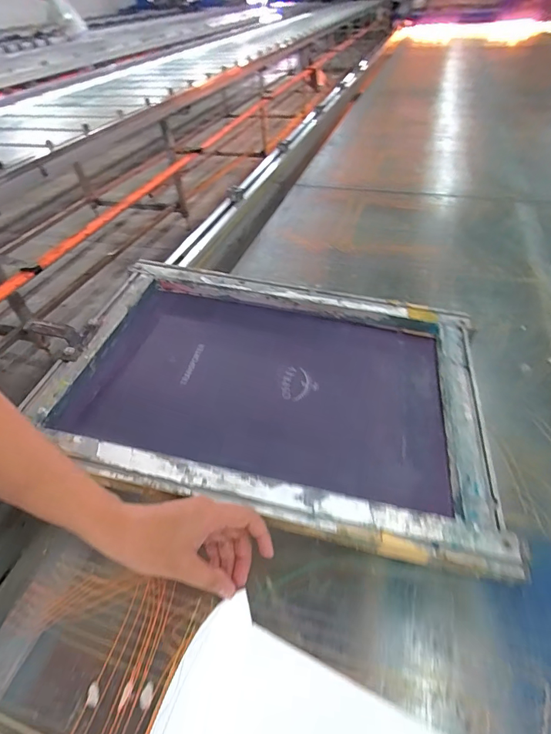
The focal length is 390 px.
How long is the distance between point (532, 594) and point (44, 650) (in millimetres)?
453

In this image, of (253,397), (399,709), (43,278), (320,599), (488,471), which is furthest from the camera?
(43,278)

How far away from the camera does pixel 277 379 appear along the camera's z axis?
54.2cm

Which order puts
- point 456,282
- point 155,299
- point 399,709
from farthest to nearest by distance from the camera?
point 456,282
point 155,299
point 399,709

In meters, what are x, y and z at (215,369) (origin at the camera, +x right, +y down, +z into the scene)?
(-0.085, 0.004, 0.552)

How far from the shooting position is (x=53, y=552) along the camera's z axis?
415mm

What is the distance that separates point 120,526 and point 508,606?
1.177 ft

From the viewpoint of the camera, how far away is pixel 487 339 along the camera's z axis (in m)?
0.606

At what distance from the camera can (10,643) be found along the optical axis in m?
0.361

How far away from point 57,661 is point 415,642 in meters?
0.321

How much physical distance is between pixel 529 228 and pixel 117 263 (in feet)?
6.253

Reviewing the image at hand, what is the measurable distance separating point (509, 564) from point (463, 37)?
279.9cm

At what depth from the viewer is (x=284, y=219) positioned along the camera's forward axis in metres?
0.953

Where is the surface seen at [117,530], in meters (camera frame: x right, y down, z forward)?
(-0.136, 0.141, 0.335)

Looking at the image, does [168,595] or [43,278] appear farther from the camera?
[43,278]

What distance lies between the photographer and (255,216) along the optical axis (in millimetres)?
955

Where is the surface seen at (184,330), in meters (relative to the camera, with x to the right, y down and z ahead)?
(-0.140, -0.056, 0.600)

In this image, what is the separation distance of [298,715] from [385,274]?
2.141 ft

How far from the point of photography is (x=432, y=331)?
0.600 metres

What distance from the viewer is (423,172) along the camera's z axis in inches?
40.46

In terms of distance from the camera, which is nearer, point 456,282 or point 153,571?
point 153,571

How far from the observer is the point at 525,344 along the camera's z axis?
590mm
